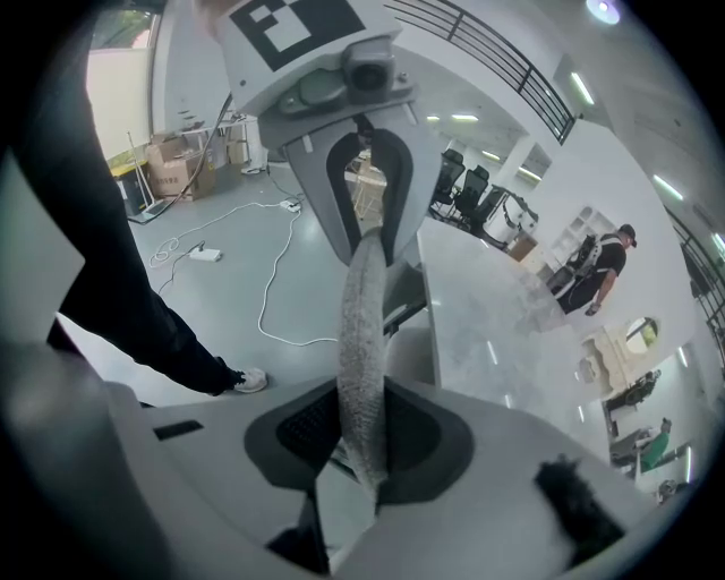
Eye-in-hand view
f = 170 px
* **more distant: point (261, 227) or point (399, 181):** Point (261, 227)
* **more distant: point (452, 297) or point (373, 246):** Point (452, 297)
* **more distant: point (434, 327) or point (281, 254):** Point (281, 254)
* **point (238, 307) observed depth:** 81.6 centimeters
